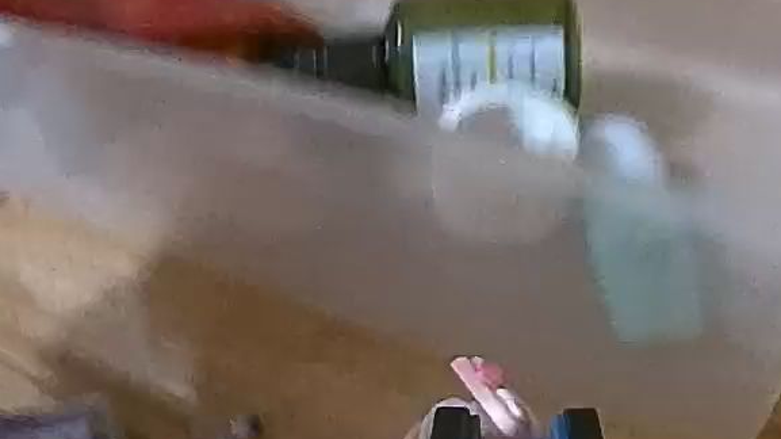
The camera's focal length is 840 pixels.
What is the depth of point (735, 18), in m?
0.269
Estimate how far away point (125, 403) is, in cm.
19.1
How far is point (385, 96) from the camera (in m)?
0.235
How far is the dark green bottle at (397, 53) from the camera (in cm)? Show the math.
Real size ≈ 9.0 cm
Edge pixels: (269, 59), (578, 45)
Size in pixels = sqrt((578 - 269)^2 + (59 - 45)^2) = 309 px
Depth = focal length * real size / size in pixels = 840 * 9.0 / 309 = 24.5 cm
